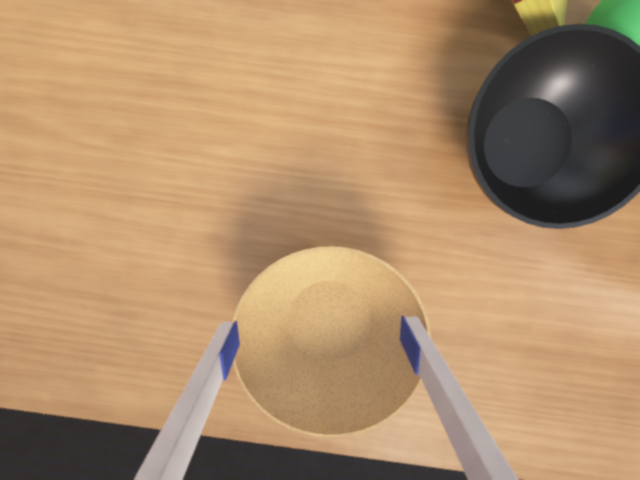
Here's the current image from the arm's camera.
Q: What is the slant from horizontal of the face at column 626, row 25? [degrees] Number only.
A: 51
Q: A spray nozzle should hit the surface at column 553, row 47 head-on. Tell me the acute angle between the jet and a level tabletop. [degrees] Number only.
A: 24
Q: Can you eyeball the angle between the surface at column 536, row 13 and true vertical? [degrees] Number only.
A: 0
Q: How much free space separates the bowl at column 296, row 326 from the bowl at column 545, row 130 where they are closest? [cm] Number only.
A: 6.6
